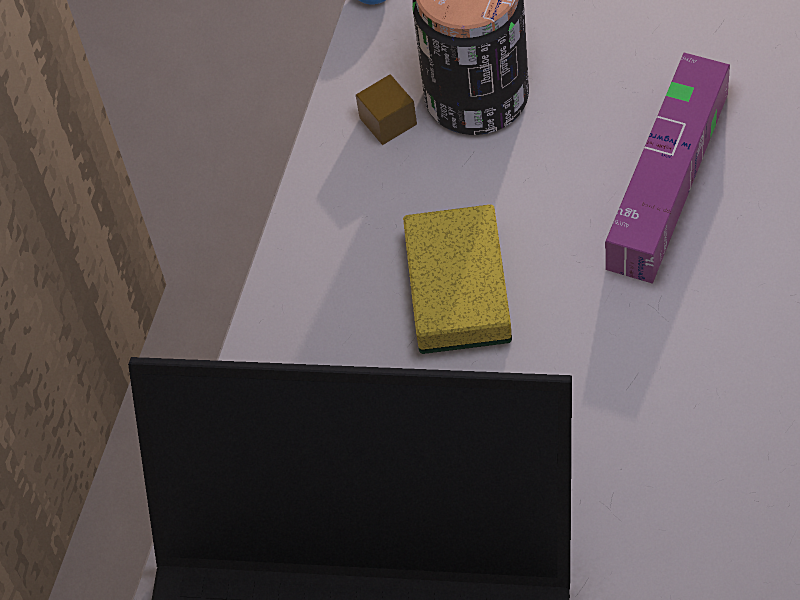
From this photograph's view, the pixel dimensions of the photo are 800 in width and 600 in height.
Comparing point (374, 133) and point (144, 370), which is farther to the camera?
point (374, 133)

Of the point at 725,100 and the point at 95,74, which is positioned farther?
the point at 95,74

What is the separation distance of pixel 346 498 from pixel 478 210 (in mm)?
293

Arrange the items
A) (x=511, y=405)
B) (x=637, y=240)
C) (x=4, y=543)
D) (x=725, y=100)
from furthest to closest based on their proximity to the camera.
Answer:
(x=4, y=543) > (x=725, y=100) > (x=637, y=240) > (x=511, y=405)

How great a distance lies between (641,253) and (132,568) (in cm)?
97.6

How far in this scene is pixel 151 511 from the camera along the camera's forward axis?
1.541m

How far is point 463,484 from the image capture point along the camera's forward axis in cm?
148.9

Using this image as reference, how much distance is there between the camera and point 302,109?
2720 millimetres

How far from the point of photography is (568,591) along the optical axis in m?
1.534

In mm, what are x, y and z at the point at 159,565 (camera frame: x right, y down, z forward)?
(-178, 197, 1571)

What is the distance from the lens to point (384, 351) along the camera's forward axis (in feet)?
5.450

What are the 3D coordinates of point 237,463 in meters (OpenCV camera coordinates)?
(-0.115, 0.116, 1.504)

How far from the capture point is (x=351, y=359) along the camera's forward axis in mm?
1660

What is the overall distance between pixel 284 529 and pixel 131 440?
98.8cm

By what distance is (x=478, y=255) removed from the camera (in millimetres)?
1663

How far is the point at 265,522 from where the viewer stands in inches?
60.34

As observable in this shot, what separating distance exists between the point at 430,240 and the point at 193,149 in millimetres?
1077

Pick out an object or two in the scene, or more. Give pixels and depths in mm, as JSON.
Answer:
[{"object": "block", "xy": [386, 109], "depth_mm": 1737}, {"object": "sponge", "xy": [457, 279], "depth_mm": 1654}]
